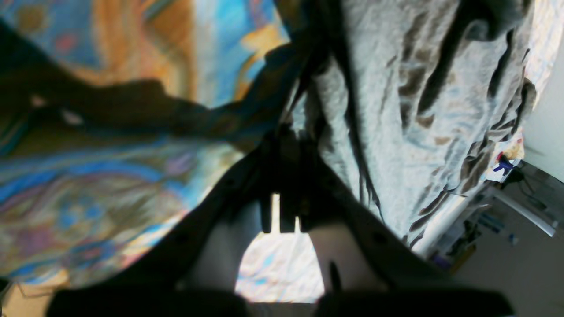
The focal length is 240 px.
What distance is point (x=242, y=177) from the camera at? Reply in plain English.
3.5 inches or so.

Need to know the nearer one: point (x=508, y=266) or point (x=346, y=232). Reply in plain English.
Closer: point (x=346, y=232)

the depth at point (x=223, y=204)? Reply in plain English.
That's 3.0 inches.

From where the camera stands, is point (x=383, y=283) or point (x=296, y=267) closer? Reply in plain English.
Point (x=383, y=283) is closer to the camera.

